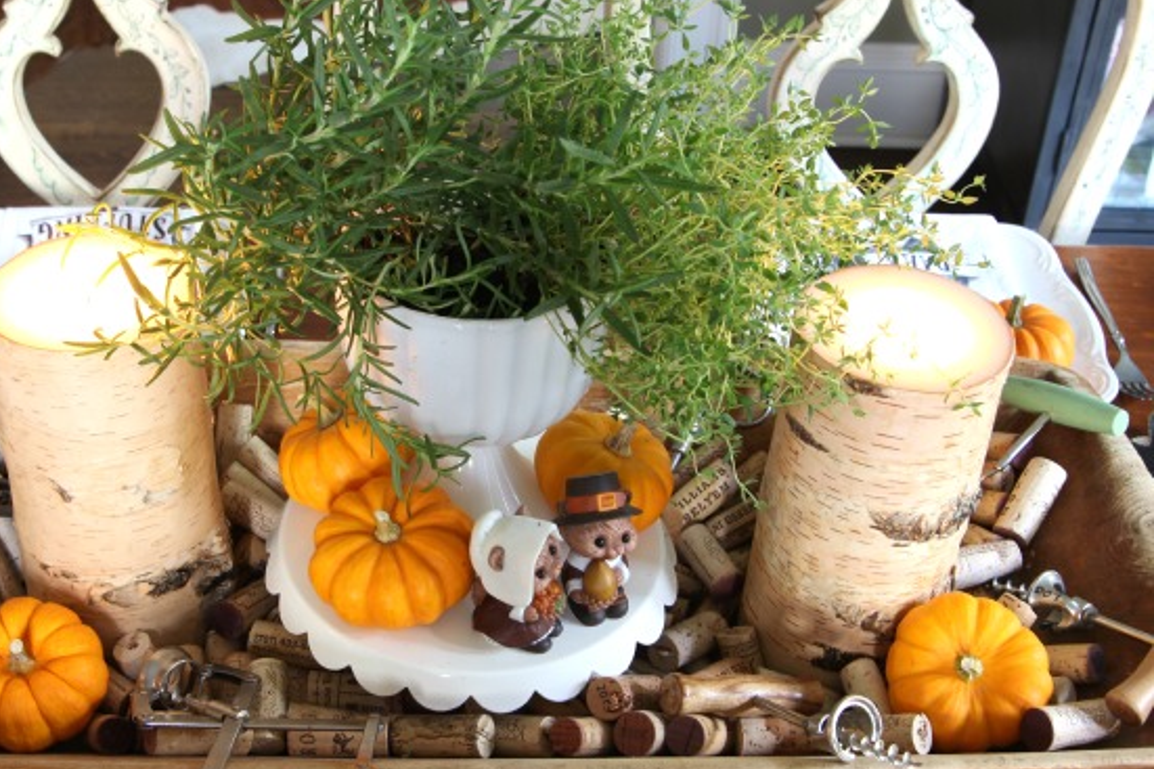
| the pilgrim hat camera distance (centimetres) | 97.5 |
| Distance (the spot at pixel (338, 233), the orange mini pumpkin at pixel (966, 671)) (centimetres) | 35.5 |
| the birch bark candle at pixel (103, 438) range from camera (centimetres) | 99.8 |
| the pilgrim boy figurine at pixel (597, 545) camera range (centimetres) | 98.2 |
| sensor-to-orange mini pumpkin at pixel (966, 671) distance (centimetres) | 99.2 |
